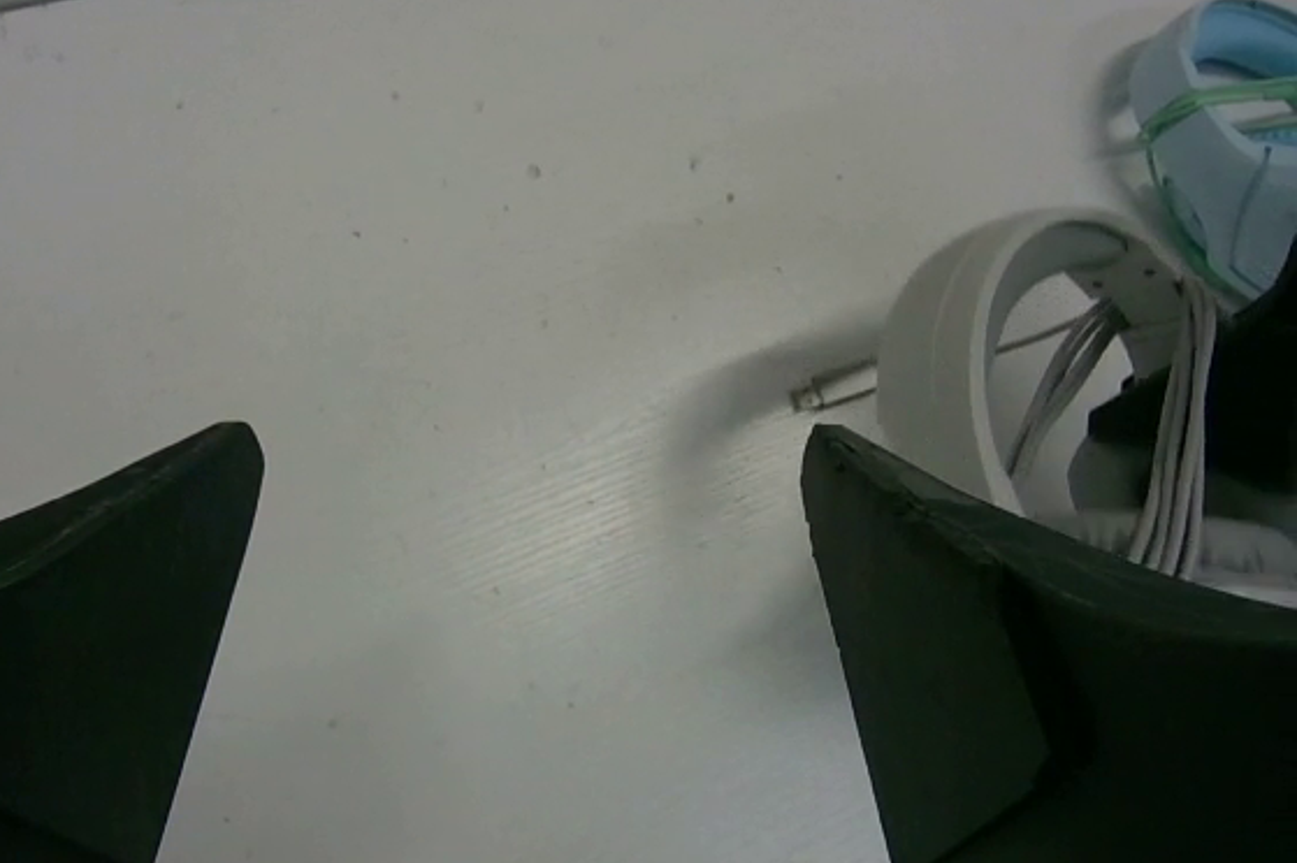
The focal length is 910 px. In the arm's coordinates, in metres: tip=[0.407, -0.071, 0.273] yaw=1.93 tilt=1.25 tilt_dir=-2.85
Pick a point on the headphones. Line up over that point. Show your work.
Headphones: at (943, 356)
Going straight down, the gripper lands at: (426, 594)
Gap right in the image ≈ 0.162 m
Gap up in the image ≈ 0.066 m
Image right, in the arm's axes = (cos(yaw), sin(yaw)) = (cos(1.93), sin(1.93)) = (-0.352, 0.936)
Image up, in the arm's axes = (-sin(yaw), cos(yaw)) = (-0.936, -0.352)
Move = gap right * image right + gap up * image up = 0.162 * (-0.352, 0.936) + 0.066 * (-0.936, -0.352) = (-0.119, 0.128) m
New position = tip + move = (0.407, -0.071) + (-0.119, 0.128) = (0.288, 0.057) m
Distance to move = sqrt((-0.119)^2 + 0.128^2) = 0.175 m
Already lined up (within 0.02 m)? 0.175 >= 0.02, so no
